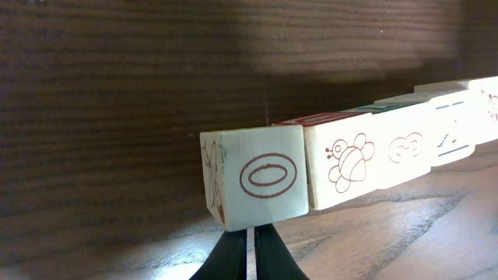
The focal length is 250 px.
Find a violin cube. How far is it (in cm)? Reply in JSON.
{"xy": [253, 156], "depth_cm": 7.7}
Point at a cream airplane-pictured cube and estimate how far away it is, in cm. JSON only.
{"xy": [483, 129], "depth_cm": 12.1}
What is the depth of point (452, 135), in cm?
11.1
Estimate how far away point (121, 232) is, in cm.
9.3
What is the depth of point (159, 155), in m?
0.095
